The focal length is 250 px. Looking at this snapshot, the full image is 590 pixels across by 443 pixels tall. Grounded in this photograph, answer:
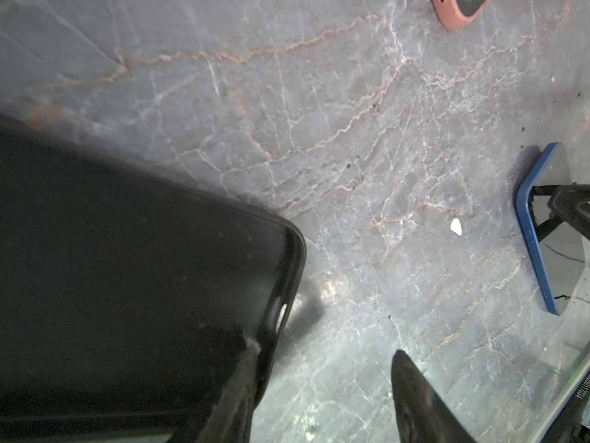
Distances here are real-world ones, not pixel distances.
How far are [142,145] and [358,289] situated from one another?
0.341ft

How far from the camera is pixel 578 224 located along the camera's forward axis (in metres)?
0.142

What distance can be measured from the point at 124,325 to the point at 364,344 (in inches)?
4.08

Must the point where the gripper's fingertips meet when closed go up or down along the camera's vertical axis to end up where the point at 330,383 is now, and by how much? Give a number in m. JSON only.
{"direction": "down", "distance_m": 0.024}

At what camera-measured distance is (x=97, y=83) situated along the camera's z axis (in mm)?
79

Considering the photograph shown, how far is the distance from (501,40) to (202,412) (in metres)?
0.242

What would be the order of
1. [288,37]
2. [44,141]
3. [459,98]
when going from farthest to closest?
1. [459,98]
2. [288,37]
3. [44,141]

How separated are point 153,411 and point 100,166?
0.079m

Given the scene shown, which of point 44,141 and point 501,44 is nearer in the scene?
point 44,141

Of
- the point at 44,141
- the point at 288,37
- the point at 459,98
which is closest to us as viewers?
the point at 44,141

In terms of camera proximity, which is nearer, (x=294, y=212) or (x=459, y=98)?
(x=294, y=212)

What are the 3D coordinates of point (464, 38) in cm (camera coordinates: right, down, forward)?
(10.2, -10.3, 13.6)

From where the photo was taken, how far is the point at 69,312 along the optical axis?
0.267 feet

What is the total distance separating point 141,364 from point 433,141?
16.4 centimetres

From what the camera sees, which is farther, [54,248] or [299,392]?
[299,392]

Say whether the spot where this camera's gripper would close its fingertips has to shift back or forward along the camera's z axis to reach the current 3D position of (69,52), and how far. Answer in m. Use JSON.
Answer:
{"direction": "back", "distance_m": 0.018}

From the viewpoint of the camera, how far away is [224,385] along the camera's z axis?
0.248 feet

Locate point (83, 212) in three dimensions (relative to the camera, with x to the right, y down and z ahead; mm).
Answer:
(-61, -3, 80)

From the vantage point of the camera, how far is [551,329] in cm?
21.9

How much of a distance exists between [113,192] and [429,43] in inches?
6.25

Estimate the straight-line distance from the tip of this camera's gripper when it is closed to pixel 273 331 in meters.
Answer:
0.023

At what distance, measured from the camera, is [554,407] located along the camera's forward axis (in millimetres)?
234

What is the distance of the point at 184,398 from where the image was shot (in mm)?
97

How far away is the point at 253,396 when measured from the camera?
0.098m

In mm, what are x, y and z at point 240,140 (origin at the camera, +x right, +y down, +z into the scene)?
(-20, -28, 95)

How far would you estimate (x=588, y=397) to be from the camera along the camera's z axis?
0.244 m

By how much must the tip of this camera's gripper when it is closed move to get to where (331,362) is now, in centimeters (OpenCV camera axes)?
(0.8, 1.4, 2.5)
